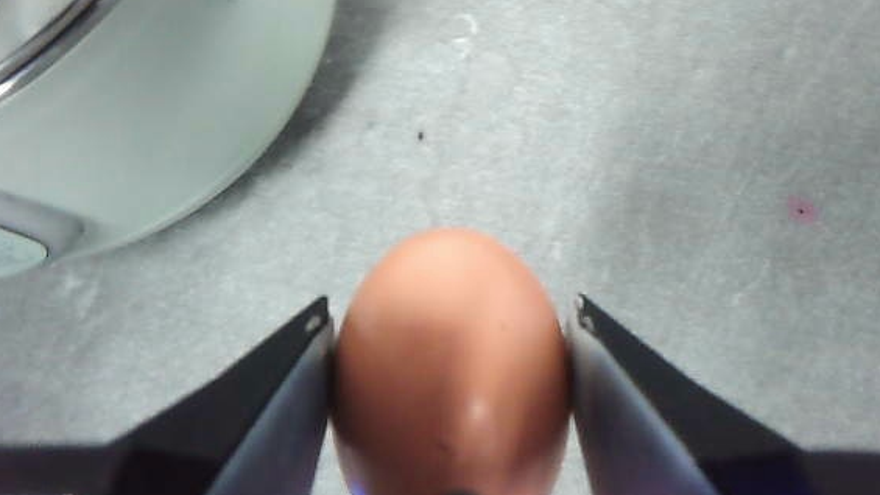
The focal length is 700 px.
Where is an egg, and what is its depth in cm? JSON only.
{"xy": [450, 393], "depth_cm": 10.2}
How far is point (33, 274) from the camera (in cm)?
31.9
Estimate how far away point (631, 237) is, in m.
0.29
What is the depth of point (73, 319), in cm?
31.1
